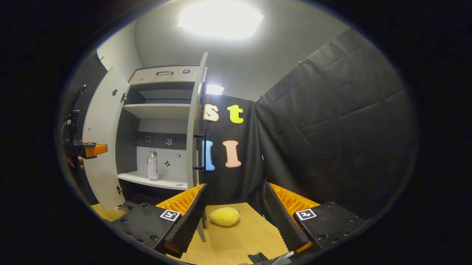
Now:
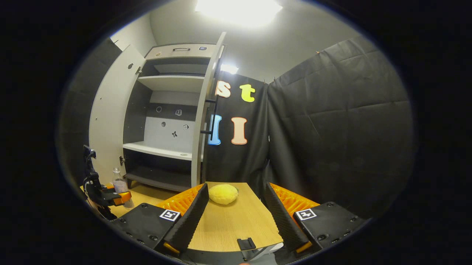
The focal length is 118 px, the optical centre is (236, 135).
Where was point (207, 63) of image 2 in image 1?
[192, 87]
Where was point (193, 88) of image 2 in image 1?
[180, 115]
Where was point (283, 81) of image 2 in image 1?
[269, 97]
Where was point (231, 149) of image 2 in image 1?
[226, 173]
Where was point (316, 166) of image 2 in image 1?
[314, 179]
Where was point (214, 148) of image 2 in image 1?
[209, 174]
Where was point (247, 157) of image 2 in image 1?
[243, 179]
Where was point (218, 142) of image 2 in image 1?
[212, 167]
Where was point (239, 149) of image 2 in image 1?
[234, 172]
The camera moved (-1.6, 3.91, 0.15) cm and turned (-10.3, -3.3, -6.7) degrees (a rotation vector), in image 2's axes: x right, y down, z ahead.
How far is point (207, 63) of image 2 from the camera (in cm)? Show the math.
Match in image 1: (192, 87)
Lens distortion: too large to triangulate
Depth by eye ≈ 58.3 cm
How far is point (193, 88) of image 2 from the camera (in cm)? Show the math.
Match in image 1: (180, 115)
Lens distortion: too large to triangulate
Depth by eye ≈ 65.9 cm
